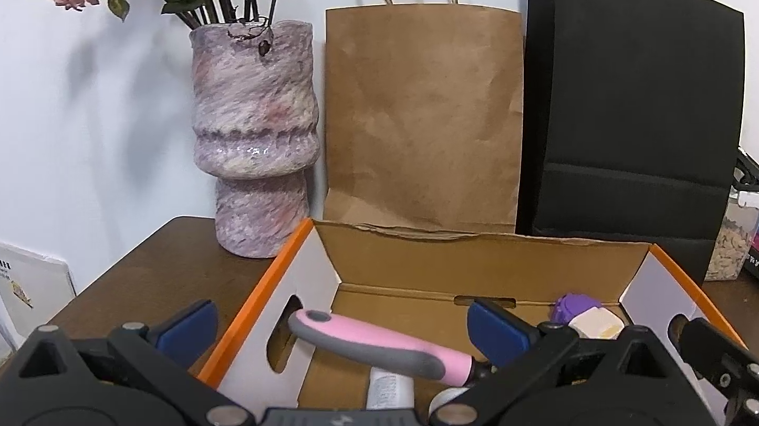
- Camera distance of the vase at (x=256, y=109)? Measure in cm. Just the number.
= 33.6
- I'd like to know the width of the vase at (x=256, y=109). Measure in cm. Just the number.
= 12.2
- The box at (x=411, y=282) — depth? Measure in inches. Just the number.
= 13.4
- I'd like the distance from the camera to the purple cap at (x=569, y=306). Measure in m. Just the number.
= 0.288
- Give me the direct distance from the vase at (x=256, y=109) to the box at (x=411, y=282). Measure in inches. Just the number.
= 8.1
